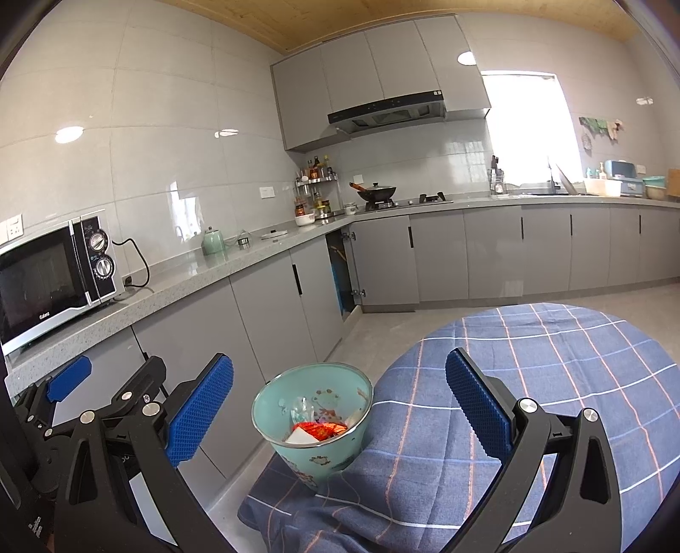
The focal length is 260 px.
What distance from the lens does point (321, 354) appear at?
4.680 ft

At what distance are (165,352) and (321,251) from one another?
3.336ft

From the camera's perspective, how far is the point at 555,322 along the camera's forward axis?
1.341 feet

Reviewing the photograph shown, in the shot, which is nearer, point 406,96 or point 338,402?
point 338,402

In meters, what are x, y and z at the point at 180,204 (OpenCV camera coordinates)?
(-0.847, -0.411, 1.216)

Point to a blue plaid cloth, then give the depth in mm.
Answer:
(531, 383), 303 mm

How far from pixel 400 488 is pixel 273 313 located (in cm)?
91.6

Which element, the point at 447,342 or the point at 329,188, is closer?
the point at 447,342

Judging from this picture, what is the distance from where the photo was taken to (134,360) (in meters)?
0.50

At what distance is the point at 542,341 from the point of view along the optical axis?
1.244 ft

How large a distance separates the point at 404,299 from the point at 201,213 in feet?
5.01

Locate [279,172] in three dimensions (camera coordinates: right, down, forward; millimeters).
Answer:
(-476, -910, 2074)

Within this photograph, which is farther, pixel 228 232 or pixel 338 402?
pixel 228 232

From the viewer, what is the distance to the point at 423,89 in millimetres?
1543

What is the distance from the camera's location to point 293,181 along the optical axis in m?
2.25

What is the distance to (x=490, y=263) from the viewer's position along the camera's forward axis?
5.294 feet

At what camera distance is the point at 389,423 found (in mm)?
304

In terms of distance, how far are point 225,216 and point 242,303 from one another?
87.5 cm
